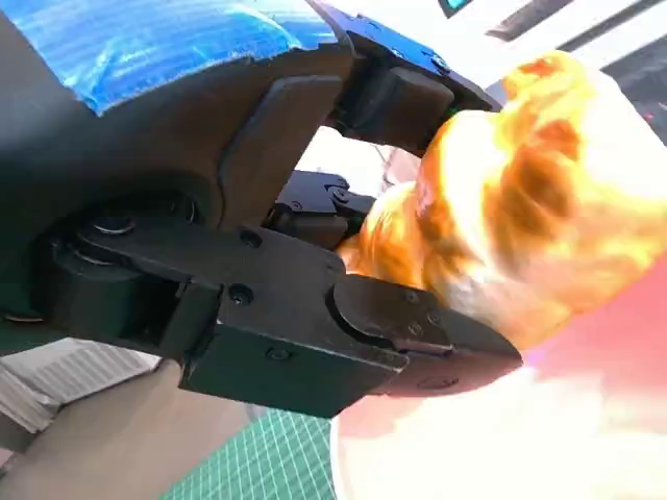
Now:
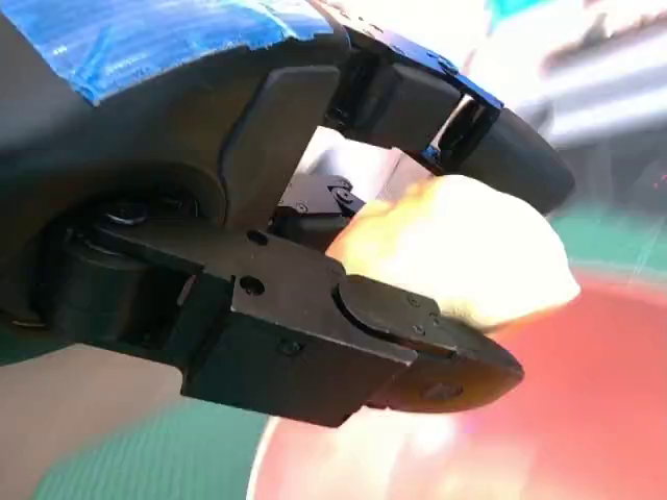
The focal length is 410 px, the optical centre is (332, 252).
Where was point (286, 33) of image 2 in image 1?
moved
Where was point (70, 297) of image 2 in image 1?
on the gripper
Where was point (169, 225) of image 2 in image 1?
on the gripper
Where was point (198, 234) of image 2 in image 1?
on the gripper
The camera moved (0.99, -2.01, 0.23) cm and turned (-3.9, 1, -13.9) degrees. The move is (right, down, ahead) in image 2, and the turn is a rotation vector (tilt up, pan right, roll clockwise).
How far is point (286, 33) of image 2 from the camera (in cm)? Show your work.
Match in image 1: it moved, so can't triangulate
Depth ≈ 6.1 cm
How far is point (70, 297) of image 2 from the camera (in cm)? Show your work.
Match in image 1: it moves with the camera, so can't triangulate
Depth ≈ 5.9 cm
